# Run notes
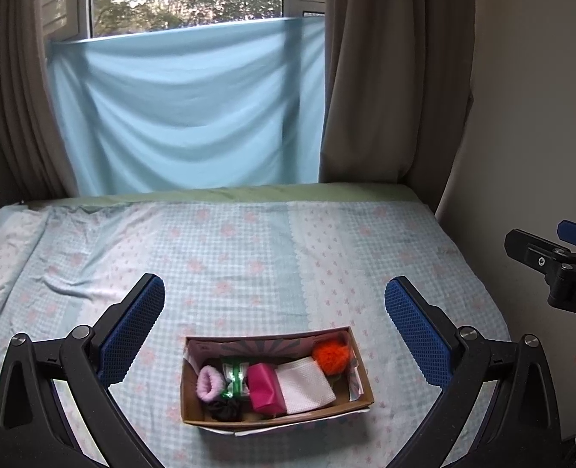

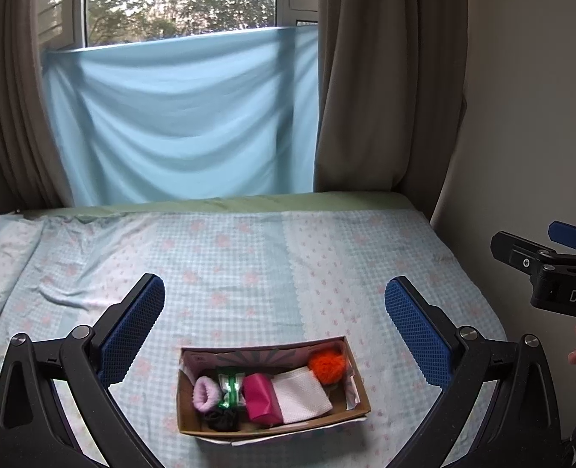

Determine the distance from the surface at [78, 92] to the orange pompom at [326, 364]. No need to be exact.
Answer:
They're about 132 centimeters apart.
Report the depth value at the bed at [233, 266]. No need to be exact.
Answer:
Somewhere near 73 centimeters.
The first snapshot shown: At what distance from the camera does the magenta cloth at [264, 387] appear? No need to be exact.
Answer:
Somewhere near 42 centimeters.
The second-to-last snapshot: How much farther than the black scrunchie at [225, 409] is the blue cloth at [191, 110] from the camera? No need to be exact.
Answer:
It's 56 centimeters farther away.
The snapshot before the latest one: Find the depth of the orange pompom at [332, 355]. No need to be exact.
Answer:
The orange pompom at [332, 355] sits about 45 centimeters away.
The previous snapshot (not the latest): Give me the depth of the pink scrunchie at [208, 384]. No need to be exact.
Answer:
Estimated at 43 centimeters.
